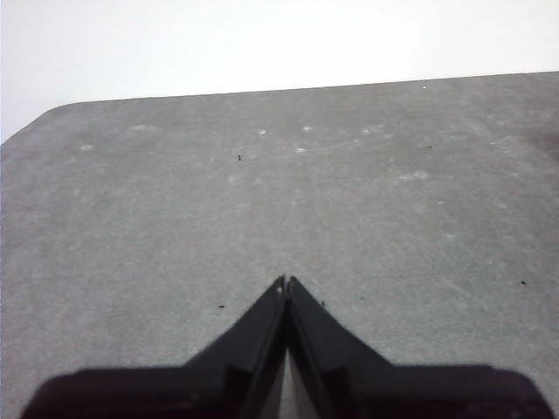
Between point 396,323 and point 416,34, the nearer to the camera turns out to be point 396,323.
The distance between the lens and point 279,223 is 35.5 cm.
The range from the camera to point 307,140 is 50.8 cm.
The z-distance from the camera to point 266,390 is 9.2 cm.
